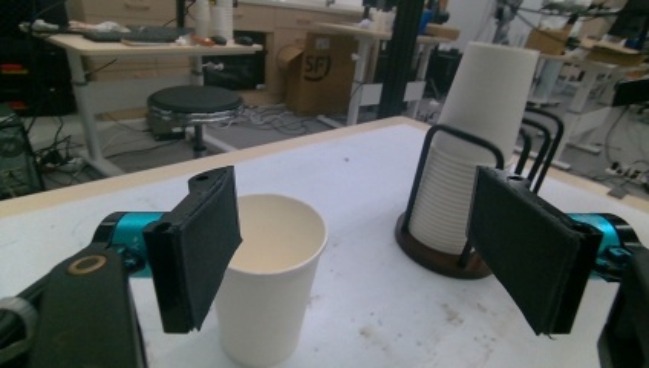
depth at the spot at pixel (245, 155)	49 cm.
3D distance between the spot at pixel (316, 120) and the spot at pixel (570, 45)	185 cm.
the cup near (268, 299) distance from lens	18 cm.
